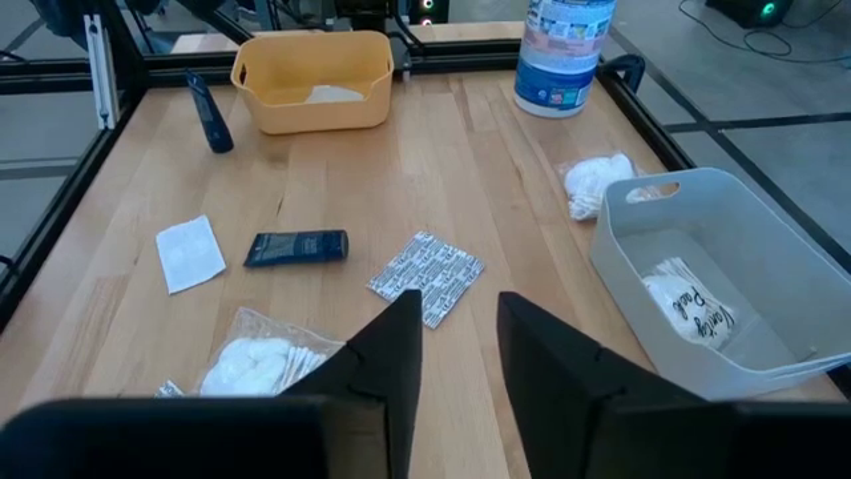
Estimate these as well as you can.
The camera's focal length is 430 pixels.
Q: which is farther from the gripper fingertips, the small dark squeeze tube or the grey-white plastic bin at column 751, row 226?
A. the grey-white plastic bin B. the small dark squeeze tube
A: A
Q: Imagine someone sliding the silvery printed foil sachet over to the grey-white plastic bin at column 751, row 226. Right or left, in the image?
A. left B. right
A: B
